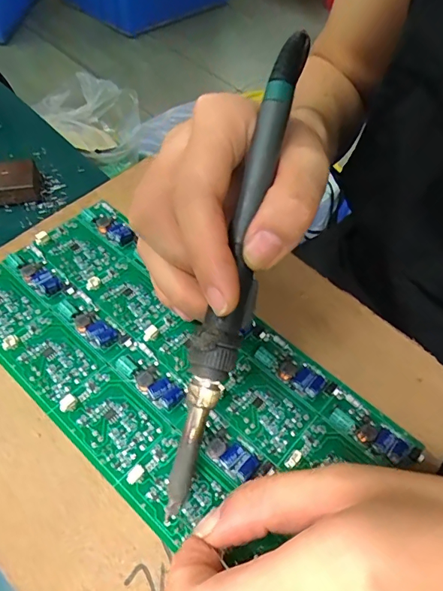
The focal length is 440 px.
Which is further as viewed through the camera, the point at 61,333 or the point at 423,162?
the point at 423,162

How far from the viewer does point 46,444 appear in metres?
0.20

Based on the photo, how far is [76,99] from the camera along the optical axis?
2.830 ft

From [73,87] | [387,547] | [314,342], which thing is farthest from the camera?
[73,87]

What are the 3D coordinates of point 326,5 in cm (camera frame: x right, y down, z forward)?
(57.4, -157.6, 240.6)

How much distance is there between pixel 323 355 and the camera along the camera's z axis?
23.9 centimetres

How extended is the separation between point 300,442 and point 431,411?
76 millimetres

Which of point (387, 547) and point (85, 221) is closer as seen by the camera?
point (387, 547)

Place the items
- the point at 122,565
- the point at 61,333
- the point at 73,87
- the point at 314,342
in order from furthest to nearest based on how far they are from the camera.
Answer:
the point at 73,87, the point at 314,342, the point at 61,333, the point at 122,565

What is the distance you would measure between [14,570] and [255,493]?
0.10 m

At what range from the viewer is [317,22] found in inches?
92.69

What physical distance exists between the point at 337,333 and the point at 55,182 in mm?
229

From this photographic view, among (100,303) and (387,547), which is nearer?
(387,547)

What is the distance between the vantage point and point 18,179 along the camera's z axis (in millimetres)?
303

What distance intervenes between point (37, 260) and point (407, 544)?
21.7cm

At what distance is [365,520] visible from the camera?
115 mm

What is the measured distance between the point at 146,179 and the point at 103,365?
90 mm

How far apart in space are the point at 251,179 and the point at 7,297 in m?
0.14

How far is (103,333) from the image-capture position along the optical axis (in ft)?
0.69

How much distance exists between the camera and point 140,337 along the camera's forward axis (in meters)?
0.22

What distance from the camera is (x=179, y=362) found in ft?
0.70

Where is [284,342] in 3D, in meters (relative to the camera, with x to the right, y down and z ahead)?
(0.032, 0.024, 0.220)

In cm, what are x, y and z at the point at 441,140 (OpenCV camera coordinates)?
(12.0, -8.4, 23.9)
